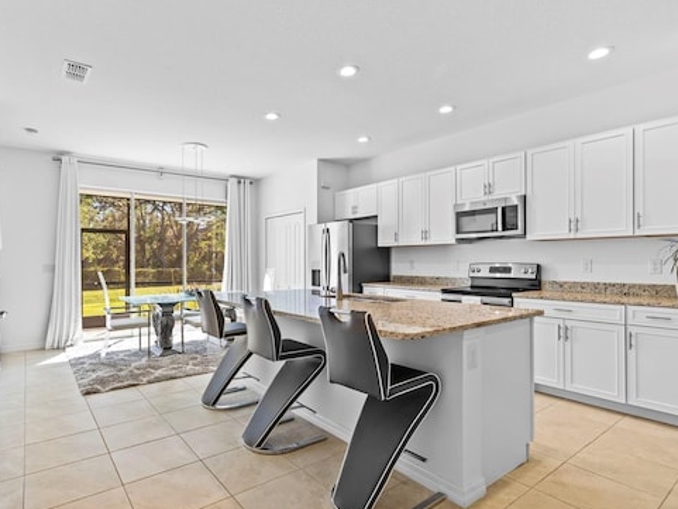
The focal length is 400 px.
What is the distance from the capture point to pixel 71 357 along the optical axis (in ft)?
15.0

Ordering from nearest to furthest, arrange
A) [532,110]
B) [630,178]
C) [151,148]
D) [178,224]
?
[630,178], [532,110], [151,148], [178,224]

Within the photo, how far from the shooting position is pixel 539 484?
2.26m

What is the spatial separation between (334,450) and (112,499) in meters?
1.27

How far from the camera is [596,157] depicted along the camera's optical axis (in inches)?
144

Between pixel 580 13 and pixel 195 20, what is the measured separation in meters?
2.34

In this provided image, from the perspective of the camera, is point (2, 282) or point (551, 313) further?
point (2, 282)

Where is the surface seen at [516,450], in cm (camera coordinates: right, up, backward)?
(100, -113, -241)

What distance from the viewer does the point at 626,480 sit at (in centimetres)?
235

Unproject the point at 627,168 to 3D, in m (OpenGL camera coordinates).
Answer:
(2.27, 0.68, -3.49)

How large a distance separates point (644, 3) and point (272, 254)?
5451mm

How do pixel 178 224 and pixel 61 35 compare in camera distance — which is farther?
pixel 178 224

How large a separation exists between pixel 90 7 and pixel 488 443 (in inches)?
131

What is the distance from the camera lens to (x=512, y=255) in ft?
14.8

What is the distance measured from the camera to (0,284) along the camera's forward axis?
4.78m

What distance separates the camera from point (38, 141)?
15.3 feet

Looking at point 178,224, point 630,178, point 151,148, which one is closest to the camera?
point 630,178

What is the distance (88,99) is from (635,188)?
469cm

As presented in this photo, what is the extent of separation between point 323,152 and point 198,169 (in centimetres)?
217

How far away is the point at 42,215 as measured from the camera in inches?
202

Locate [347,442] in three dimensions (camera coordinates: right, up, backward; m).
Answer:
(0.04, -1.23, -2.64)

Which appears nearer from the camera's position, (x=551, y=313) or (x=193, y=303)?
(x=551, y=313)

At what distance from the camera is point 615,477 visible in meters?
2.37
